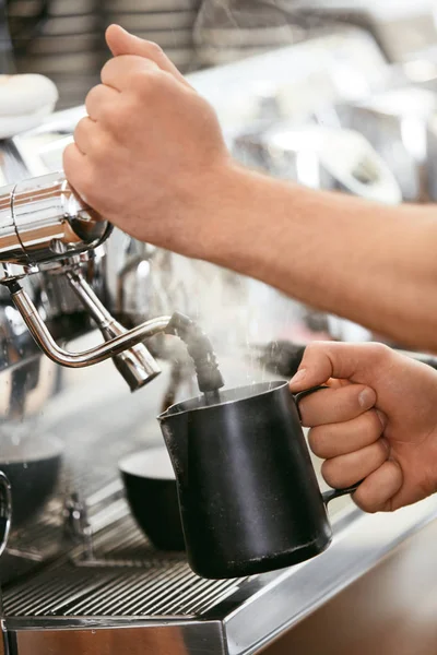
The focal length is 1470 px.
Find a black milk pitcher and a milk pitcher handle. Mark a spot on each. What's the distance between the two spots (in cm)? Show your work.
Black milk pitcher: pixel (246, 481), depth ≈ 78.1 cm
Milk pitcher handle: pixel (331, 491), depth ≈ 84.4 cm
Difference in the image plane ≈ 5.2 cm
Depth difference = 84.4 − 78.1 = 6.3 cm
Distance = √(difference in the image plane² + depth difference²) = √(5.2² + 6.3²) = 8.2 cm
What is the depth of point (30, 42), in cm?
116.6
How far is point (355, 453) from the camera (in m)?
0.906
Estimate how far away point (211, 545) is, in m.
0.791
